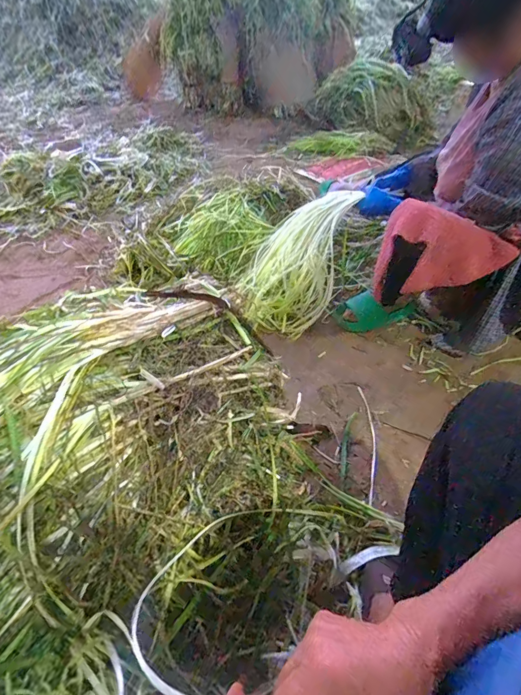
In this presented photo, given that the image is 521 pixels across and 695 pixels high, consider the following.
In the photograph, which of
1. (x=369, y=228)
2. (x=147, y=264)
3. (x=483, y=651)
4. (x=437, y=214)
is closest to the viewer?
(x=483, y=651)

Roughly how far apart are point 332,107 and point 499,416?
256.9 cm

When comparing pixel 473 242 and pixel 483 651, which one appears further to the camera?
pixel 473 242

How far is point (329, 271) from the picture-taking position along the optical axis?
1143 millimetres

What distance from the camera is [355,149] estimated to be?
2171 mm

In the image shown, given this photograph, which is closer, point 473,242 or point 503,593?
point 503,593

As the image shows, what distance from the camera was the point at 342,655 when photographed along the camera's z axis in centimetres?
28.3

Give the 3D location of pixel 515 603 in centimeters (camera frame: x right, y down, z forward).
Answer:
(19.0, 19.1, 28.1)

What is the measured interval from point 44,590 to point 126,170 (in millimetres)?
1828

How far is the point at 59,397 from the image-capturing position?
1.737 feet

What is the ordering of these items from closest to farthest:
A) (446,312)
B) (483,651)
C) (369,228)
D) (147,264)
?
1. (483,651)
2. (446,312)
3. (147,264)
4. (369,228)

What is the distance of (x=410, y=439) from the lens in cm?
85.7

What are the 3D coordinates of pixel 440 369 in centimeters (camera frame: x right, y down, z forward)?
(47.9, 5.8, 100.2)

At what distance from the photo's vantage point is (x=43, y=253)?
1.442m

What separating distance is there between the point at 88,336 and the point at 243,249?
31.47 inches

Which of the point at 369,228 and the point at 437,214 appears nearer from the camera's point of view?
the point at 437,214

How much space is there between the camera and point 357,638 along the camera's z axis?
0.298 metres

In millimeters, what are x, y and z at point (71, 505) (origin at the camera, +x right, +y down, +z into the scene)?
(-244, 204, 486)

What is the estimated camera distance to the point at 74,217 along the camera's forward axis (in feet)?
5.406

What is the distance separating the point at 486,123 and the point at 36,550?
42.45 inches

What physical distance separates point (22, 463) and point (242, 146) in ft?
8.657

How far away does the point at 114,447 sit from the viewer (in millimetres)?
522

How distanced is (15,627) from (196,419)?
0.338m
